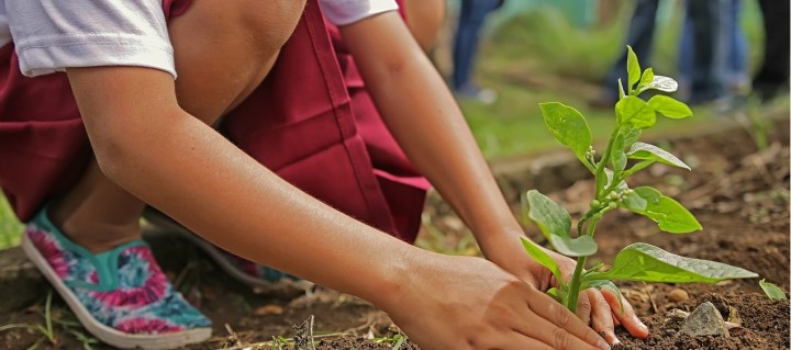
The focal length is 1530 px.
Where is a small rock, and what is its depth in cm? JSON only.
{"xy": [704, 322], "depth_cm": 111.9}
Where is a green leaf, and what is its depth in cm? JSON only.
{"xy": [666, 267], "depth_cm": 100.6}
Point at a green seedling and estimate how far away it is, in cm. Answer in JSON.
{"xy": [619, 196], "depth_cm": 101.6}
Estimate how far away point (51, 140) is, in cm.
127.5
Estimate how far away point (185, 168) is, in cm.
103.0
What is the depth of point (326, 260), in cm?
103.8
